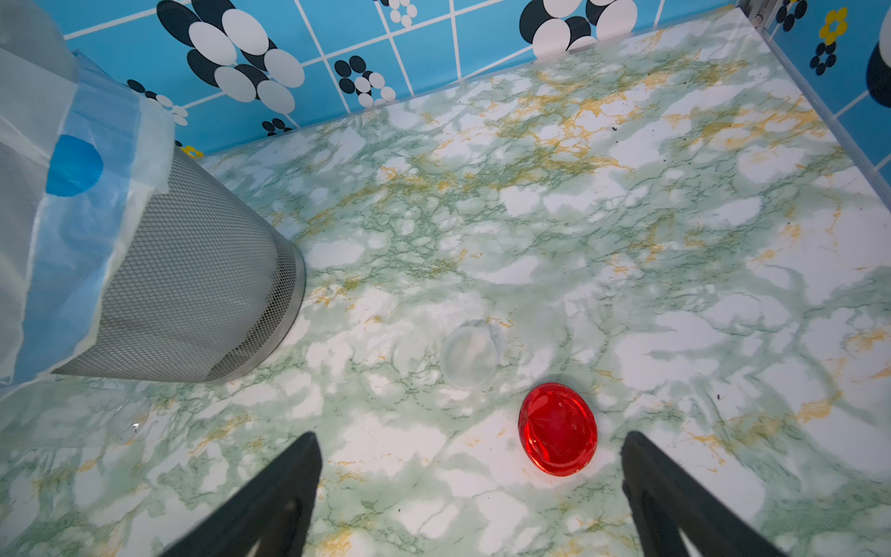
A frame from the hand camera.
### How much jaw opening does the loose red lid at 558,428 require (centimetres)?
about 6.1 cm

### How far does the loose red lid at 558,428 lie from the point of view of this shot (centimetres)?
about 25.3 cm

